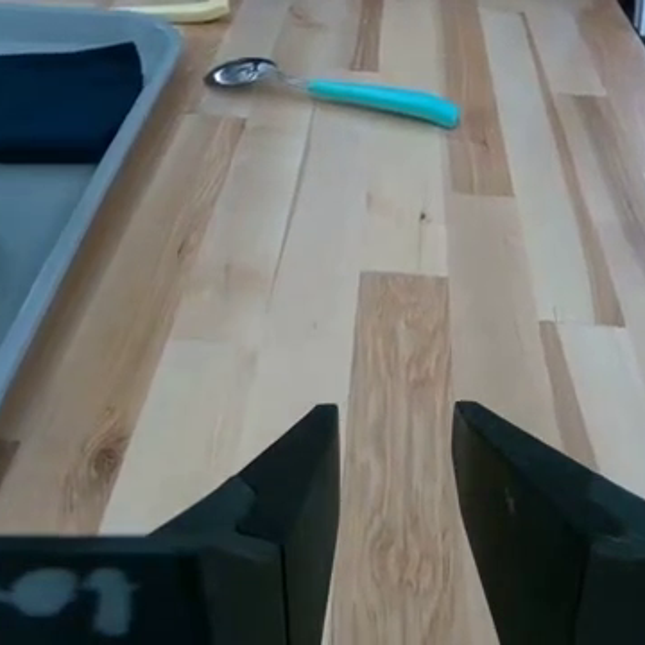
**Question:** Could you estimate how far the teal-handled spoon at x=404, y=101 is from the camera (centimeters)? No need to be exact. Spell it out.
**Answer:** Forty centimetres.

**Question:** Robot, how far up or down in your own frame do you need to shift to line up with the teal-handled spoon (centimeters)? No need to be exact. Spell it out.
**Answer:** Seven centimetres up.

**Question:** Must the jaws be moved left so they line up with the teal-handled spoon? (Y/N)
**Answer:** N.

